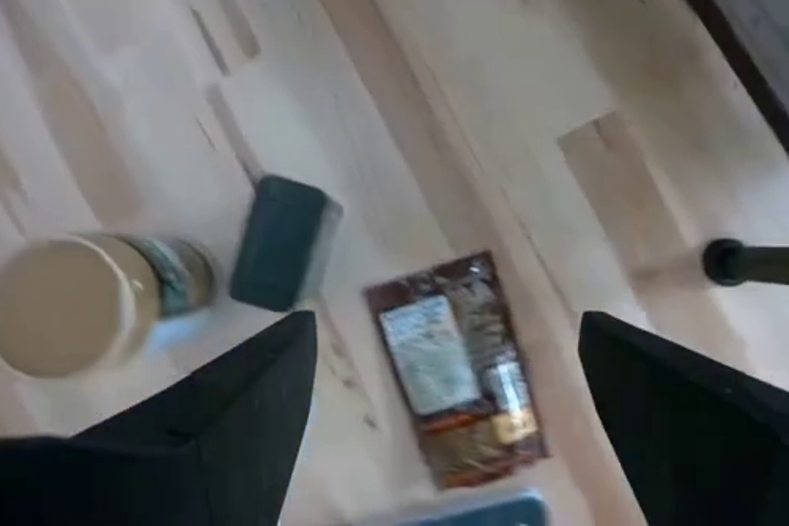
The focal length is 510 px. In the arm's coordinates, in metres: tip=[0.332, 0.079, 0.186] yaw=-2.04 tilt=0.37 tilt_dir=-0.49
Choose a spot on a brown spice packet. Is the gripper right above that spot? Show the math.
Brown spice packet: pixel (451, 359)
Spot straight below the gripper: (416, 277)
Offset right in the image ≈ 0.020 m
Offset up in the image ≈ -0.049 m
Image right, in the arm's axes = (cos(yaw), sin(yaw)) = (cos(-2.04), sin(-2.04)) = (-0.452, -0.892)
Image up, in the arm's axes = (-sin(yaw), cos(yaw)) = (0.892, -0.452)
Move = offset right × image right + offset up × image up = 0.020 × (-0.452, -0.892) + (-0.049) × (0.892, -0.452) = (-0.053, 0.004) m
Goal = tip + move = (0.332, 0.079) + (-0.053, 0.004) = (0.279, 0.083) m
Distance to move = √((-0.053)² + 0.004²) = 0.053 m
Lined up (within 0.02 m)? 0.053 ≥ 0.02, so no
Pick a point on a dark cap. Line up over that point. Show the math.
Dark cap: pixel (281, 243)
Spot straight below the gripper: (416, 277)
Offset right in the image ≈ -0.063 m
Offset up in the image ≈ 0.020 m
Image right, in the arm's axes = (cos(yaw), sin(yaw)) = (cos(-2.04), sin(-2.04)) = (-0.452, -0.892)
Image up, in the arm's axes = (-sin(yaw), cos(yaw)) = (0.892, -0.452)
Move = offset right × image right + offset up × image up = -0.063 × (-0.452, -0.892) + 0.020 × (0.892, -0.452) = (0.046, 0.047) m
Goal = tip + move = (0.332, 0.079) + (0.046, 0.047) = (0.378, 0.126) m
Distance to move = √(0.046² + 0.047²) = 0.066 m
Lined up to begin with (within 0.02 m)? 0.066 ≥ 0.02, so no
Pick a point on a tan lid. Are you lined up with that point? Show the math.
Tan lid: pixel (77, 301)
Spot straight below the gripper: (416, 277)
Offset right in the image ≈ -0.134 m
Offset up in the image ≈ -0.004 m
Image right, in the arm's axes = (cos(yaw), sin(yaw)) = (cos(-2.04), sin(-2.04)) = (-0.452, -0.892)
Image up, in the arm's axes = (-sin(yaw), cos(yaw)) = (0.892, -0.452)
Move = offset right × image right + offset up × image up = -0.134 × (-0.452, -0.892) + (-0.004) × (0.892, -0.452) = (0.057, 0.121) m
Goal = tip + move = (0.332, 0.079) + (0.057, 0.121) = (0.389, 0.200) m
Distance to move = √(0.057² + 0.121²) = 0.134 m
Lined up (within 0.02 m)? 0.134 ≥ 0.02, so no
